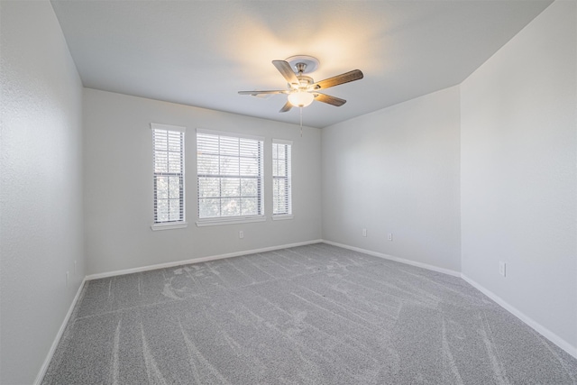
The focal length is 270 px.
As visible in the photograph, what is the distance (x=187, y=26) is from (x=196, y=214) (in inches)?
111

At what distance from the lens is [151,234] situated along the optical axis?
158 inches

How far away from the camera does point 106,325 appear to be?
2354 mm

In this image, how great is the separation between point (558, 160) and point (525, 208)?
1.73 feet

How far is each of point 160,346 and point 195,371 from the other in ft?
1.50

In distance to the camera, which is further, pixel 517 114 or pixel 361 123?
pixel 361 123

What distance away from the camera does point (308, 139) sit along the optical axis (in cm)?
579

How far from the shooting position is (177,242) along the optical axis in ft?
13.8

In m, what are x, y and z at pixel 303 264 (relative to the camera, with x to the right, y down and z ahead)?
(0.23, 1.13, 4.20)

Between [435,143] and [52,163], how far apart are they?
4.35 metres

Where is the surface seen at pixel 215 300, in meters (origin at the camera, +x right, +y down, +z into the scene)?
(-0.79, 1.16, 2.86)

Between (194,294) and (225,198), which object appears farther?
(225,198)

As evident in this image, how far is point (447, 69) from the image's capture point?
10.2 feet

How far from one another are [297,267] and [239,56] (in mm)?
2920

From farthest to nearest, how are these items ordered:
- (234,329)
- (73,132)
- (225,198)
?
(225,198) → (73,132) → (234,329)

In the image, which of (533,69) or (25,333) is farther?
(533,69)

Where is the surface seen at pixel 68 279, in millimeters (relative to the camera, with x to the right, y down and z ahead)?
(-2083, 830, 2541)

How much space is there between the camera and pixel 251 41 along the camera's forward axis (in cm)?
247

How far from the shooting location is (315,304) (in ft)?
9.01

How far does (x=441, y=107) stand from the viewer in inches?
148

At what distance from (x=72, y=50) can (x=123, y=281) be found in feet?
8.80

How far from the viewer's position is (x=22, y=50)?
1473mm

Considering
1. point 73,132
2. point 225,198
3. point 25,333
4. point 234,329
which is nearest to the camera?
point 25,333
